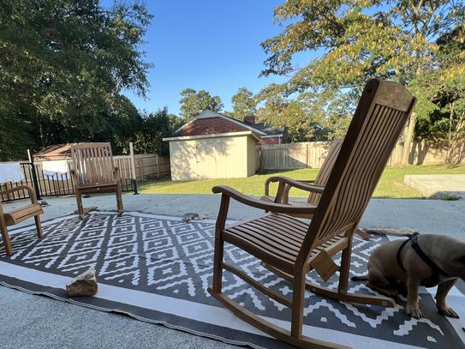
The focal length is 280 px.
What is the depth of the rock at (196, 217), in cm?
401.0
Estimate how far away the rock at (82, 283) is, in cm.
186.1
